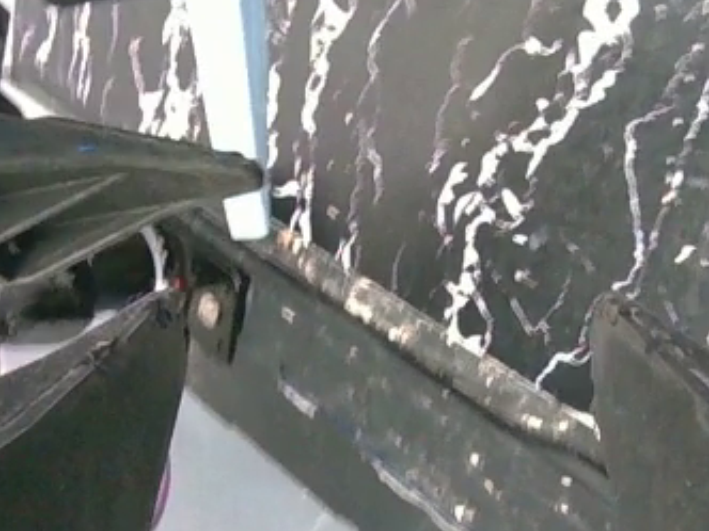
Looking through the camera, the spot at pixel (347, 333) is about 479 mm away.
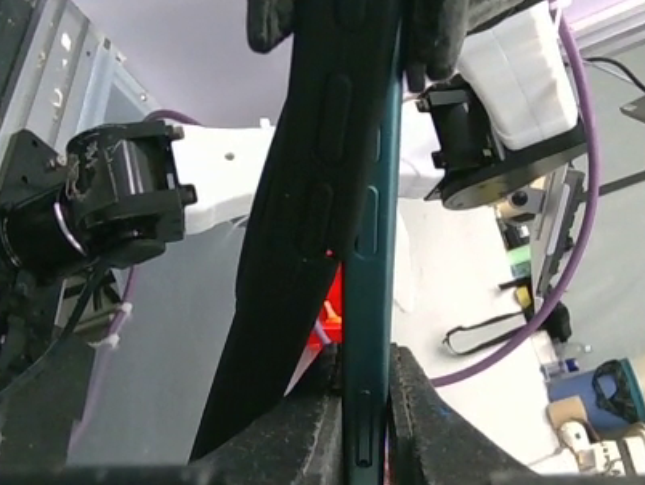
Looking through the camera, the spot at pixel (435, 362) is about 2397 mm away.
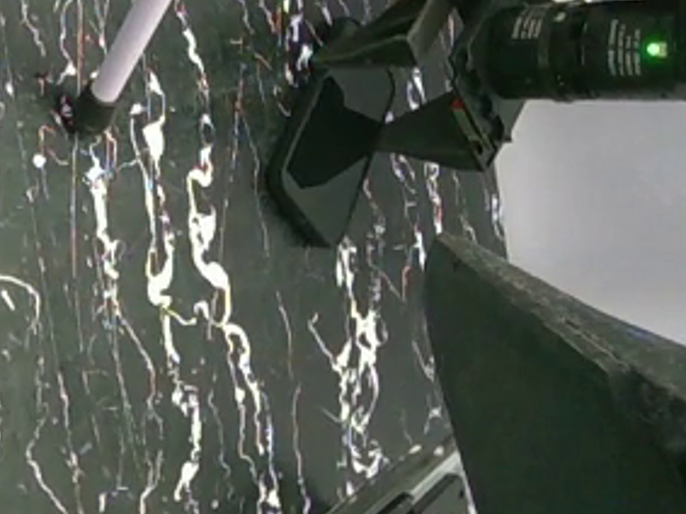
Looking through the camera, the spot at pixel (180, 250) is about 503 mm away.
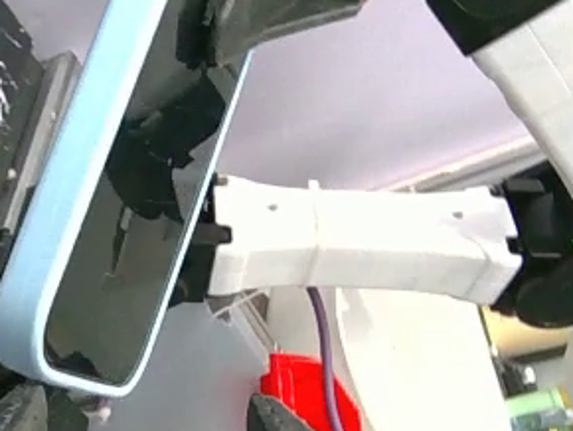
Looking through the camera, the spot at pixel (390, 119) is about 818 mm away.
